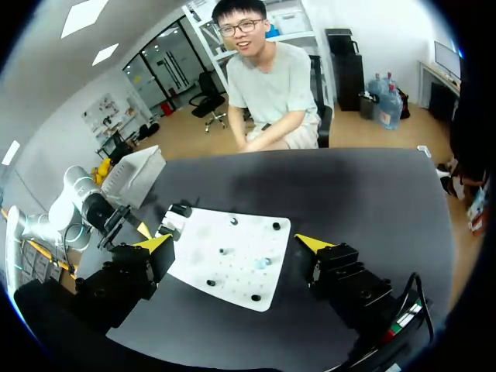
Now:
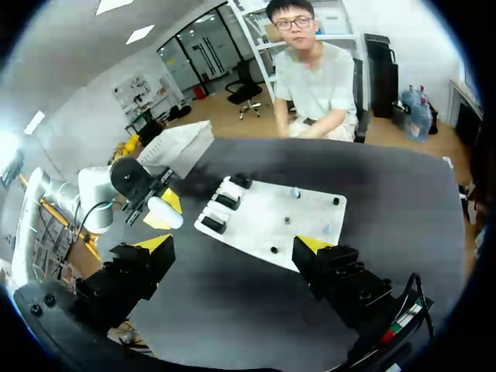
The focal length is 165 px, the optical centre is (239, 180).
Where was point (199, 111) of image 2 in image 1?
[167, 127]
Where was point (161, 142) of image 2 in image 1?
[120, 170]
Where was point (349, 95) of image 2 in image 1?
[308, 94]
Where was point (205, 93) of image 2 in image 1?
[172, 108]
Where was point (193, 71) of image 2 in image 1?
[159, 87]
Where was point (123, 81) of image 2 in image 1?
[92, 104]
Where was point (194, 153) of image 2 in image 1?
[146, 181]
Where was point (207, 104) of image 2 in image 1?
[174, 119]
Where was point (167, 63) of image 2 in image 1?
[133, 82]
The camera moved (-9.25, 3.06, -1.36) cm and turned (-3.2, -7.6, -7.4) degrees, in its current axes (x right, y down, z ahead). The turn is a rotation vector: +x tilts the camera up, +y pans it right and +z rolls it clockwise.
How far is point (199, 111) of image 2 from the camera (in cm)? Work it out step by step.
Same point in image 1: (167, 127)
Lens distortion: too large to triangulate
Estimated depth ≈ 359.3 cm
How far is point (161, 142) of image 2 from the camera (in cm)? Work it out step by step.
Same point in image 1: (120, 170)
Lens distortion: too large to triangulate
Estimated depth ≈ 74.3 cm
